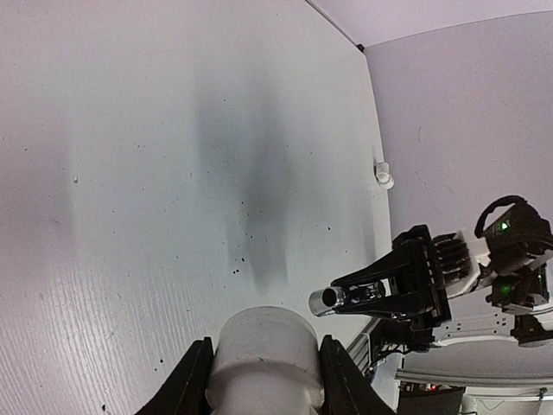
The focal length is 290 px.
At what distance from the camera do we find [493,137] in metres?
0.611

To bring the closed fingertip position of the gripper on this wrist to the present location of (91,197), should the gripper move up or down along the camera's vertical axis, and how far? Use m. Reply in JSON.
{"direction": "up", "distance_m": 0.055}

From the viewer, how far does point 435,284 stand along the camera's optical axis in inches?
9.36

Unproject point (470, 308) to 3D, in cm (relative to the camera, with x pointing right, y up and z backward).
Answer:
(54.9, -28.9, -63.9)

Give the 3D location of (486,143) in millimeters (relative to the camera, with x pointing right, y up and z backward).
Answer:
(579, 157, -625)

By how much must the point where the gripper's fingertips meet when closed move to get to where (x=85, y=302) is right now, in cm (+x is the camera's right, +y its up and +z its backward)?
(-13.3, -2.1, -8.3)

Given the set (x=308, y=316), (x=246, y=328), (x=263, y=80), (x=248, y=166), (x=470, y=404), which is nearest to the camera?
(x=246, y=328)

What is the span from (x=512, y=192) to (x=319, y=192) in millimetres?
576

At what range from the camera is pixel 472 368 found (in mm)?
651

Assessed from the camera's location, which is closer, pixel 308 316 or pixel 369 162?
pixel 308 316

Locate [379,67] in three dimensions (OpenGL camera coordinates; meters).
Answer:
(0.336, 0.409, -0.791)

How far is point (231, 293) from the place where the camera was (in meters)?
0.293

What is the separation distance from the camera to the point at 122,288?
20.2 cm

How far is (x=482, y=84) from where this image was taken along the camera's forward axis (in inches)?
24.00

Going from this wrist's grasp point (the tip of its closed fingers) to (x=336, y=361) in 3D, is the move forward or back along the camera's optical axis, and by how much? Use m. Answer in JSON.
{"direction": "back", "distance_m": 0.017}

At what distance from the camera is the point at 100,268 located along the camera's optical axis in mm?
190

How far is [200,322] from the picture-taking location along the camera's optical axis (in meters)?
0.259

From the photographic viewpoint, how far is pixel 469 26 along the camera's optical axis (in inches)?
23.63

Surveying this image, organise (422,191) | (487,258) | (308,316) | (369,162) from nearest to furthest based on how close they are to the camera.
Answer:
(487,258) → (308,316) → (369,162) → (422,191)

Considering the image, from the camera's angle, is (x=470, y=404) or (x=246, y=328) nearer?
(x=246, y=328)

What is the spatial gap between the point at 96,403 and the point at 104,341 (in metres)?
0.055

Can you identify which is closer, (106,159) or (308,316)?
(106,159)

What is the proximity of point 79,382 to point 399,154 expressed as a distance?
0.852 metres

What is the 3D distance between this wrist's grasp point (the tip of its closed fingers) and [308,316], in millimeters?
337

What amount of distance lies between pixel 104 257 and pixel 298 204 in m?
0.272

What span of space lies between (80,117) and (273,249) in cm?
25.6

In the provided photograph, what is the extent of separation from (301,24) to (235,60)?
0.786 feet
